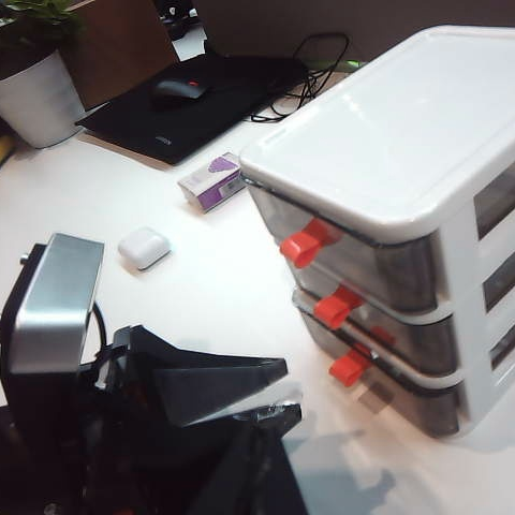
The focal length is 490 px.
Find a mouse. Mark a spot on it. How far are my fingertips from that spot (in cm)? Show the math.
Where the fingertips would meet: at (262, 445), depth ~ 9.6 cm
Mouse: at (174, 88), depth ~ 78.1 cm
Ahead = object depth - fingertip depth = 78.1 - 9.6 = 68.5 cm
Right of the fingertips ~ -20.4 cm
Down from the fingertips ~ -30.4 cm
Total distance = sqrt(ahead**2 + right**2 + down**2) = sqrt(68.5**2 + (-20.4)**2 + (-30.4)**2) = 77.7 cm
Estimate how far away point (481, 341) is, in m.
0.244
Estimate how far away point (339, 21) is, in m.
0.672
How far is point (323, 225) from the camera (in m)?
0.228
